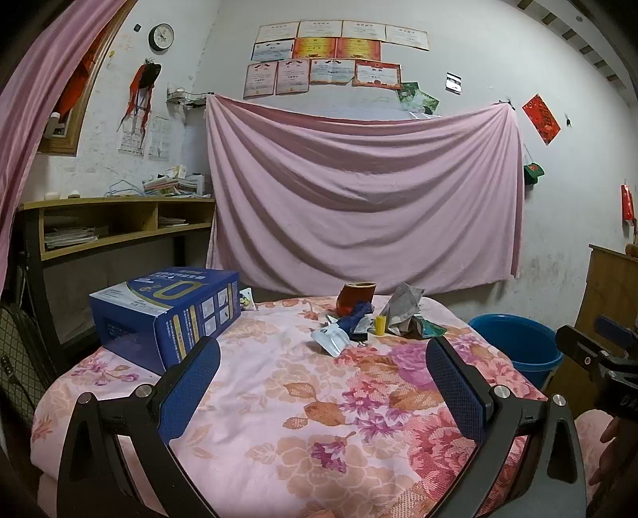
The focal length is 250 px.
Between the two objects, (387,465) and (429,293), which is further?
(429,293)

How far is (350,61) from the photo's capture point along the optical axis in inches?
41.88

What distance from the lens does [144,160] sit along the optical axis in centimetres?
96.7

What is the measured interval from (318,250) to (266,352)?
0.974 m

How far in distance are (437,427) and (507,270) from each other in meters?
1.392

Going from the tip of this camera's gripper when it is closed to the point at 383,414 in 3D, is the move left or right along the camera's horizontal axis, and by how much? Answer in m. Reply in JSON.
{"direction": "right", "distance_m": 0.055}

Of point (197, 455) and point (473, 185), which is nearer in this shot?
point (197, 455)

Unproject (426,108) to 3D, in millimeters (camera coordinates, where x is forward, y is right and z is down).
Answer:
(1085, 611, -921)

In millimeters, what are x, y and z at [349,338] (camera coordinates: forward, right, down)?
(320, 40, 94)

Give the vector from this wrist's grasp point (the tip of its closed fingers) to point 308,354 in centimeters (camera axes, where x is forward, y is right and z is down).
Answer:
(14.9, -1.4, 6.7)

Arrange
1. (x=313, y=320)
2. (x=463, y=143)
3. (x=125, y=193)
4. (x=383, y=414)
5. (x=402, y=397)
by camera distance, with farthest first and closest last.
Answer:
1. (x=463, y=143)
2. (x=125, y=193)
3. (x=313, y=320)
4. (x=402, y=397)
5. (x=383, y=414)

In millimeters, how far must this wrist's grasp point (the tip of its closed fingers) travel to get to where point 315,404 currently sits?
111

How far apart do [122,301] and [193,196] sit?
1028 millimetres

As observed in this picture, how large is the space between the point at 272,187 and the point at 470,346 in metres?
1.151

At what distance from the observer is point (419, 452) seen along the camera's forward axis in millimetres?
132

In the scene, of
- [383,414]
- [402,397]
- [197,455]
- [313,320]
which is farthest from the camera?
[313,320]

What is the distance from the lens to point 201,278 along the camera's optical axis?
0.316 metres

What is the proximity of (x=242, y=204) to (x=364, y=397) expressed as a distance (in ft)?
3.864

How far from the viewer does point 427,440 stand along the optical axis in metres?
0.143

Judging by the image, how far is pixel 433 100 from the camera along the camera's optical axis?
106.7 centimetres

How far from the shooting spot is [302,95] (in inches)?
45.14

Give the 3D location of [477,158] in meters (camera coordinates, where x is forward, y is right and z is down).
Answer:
(1.078, 0.895, -0.625)

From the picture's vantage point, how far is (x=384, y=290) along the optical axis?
1237 millimetres

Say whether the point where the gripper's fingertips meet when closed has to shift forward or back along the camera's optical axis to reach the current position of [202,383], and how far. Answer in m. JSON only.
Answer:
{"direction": "back", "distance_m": 0.045}

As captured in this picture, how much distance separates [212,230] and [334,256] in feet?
2.186

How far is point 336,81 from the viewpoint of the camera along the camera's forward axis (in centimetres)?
110.7
